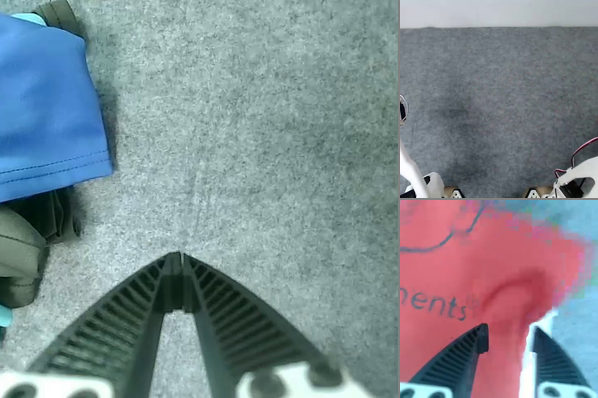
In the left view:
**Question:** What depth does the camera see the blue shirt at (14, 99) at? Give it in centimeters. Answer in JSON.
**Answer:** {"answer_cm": 21.8}

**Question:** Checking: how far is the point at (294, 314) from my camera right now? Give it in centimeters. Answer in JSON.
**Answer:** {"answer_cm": 25.7}

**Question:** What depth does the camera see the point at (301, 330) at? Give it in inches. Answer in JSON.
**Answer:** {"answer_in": 10.1}

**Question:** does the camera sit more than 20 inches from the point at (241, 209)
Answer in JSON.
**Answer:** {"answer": false}

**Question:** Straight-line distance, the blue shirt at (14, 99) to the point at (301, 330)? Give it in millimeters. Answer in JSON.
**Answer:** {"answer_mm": 234}

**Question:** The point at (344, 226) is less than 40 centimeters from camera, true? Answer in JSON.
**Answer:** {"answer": true}

